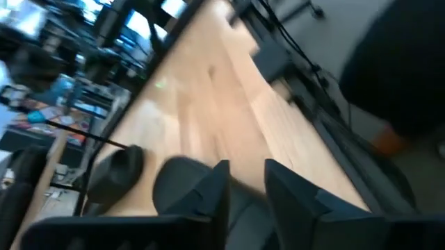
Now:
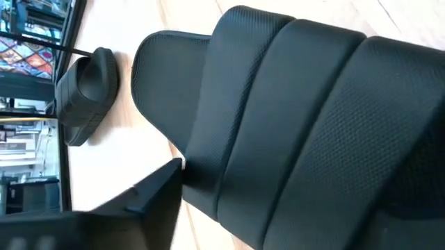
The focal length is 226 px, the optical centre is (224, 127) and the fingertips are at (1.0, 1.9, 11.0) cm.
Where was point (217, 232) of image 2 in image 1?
out of view
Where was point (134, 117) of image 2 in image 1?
[146, 204]
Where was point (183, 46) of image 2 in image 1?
[194, 174]
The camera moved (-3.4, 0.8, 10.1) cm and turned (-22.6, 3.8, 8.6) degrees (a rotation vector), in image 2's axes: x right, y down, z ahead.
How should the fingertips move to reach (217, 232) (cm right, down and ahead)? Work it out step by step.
In image 1: out of view, so can't triangulate
Estimated depth ≈ 16.7 cm
Right of the camera = (x - centre x) × depth / focal length = (217 - 224) × 16.7 / 226 = -0.5 cm
Down from the camera = (y - centre y) × depth / focal length = (232 - 127) × 16.7 / 226 = 7.8 cm
Offset = (right, down, depth) - fingertips = (-0.5, 7.8, 16.7) - (1.0, 1.9, 11.0) = (-1.5, 5.9, 5.7) cm
Between the fingers? no
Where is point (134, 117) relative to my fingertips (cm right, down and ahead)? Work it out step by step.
In image 1: (146, 204)
Lens distortion: small
Without the rotation = (146, 204) rotated by (22.6, -3.8, -8.6) degrees = (140, 124)
Shift in y = 124 - 117 = 7 px, too small to triangulate
Estimated depth ≈ 27.5 cm
Right of the camera = (x - centre x) × depth / focal length = (134 - 224) × 27.5 / 226 = -11.0 cm
Down from the camera = (y - centre y) × depth / focal length = (117 - 127) × 27.5 / 226 = -1.2 cm
Offset = (right, down, depth) - fingertips = (-11.0, -1.2, 27.5) - (1.0, 1.9, 11.0) = (-12.0, -3.1, 16.5) cm
Between the fingers? no
